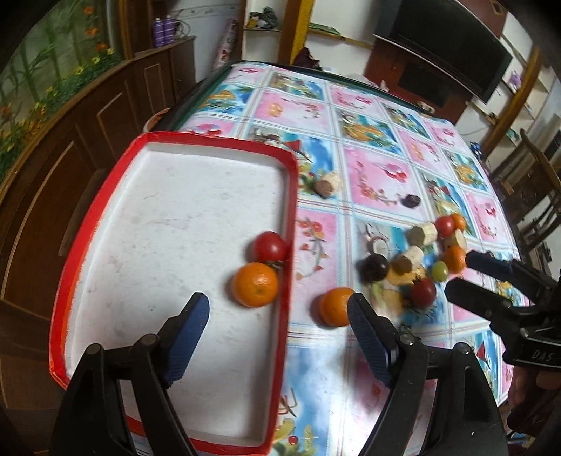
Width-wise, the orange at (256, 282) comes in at 0.035 meters.
